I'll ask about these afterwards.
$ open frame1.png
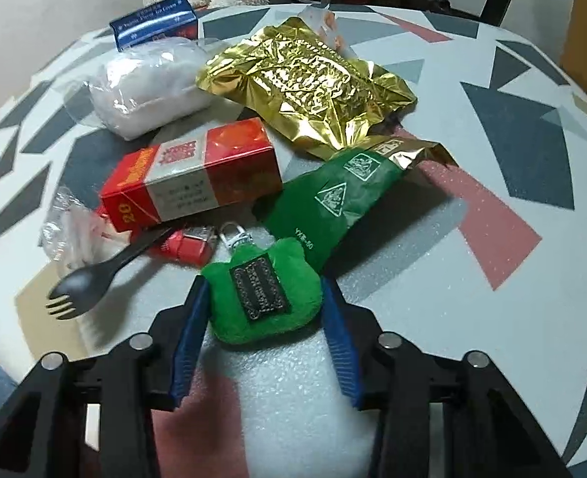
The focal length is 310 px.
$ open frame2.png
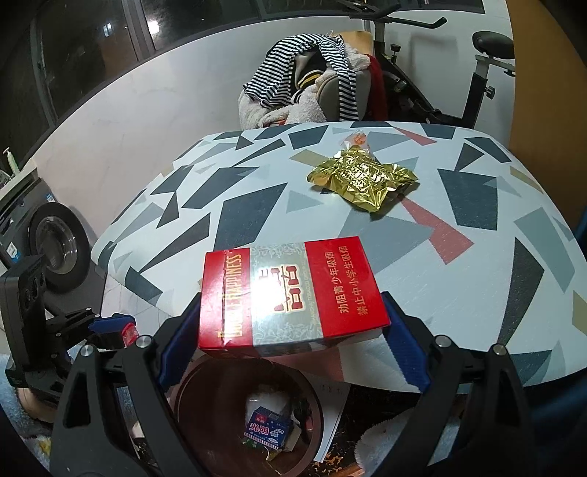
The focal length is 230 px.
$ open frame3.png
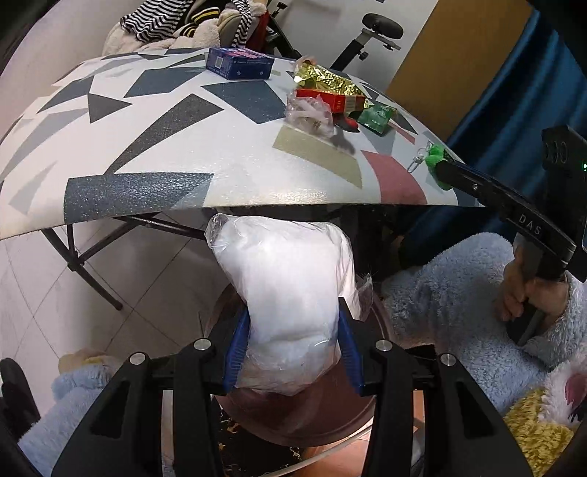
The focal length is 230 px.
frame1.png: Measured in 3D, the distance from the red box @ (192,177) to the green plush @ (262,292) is 0.060 m.
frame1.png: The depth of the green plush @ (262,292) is 0.114 m.
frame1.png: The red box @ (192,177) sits 0.131 m from the camera.
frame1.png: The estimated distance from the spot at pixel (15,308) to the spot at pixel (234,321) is 0.158 m.
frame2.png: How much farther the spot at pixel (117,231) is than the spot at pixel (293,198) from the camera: 0.086 m.
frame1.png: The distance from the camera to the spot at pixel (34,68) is 0.683 m.
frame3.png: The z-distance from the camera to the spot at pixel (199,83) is 0.230 m.
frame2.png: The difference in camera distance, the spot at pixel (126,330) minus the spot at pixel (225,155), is -0.371 m.
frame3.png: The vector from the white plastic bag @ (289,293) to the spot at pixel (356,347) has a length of 0.039 m.
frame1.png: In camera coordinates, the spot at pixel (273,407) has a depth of 0.109 m.
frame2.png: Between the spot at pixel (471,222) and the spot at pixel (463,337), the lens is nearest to the spot at pixel (463,337).
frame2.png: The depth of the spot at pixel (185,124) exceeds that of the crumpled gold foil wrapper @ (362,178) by 0.737 m.
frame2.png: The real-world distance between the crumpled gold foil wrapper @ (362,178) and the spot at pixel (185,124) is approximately 1.135 m.
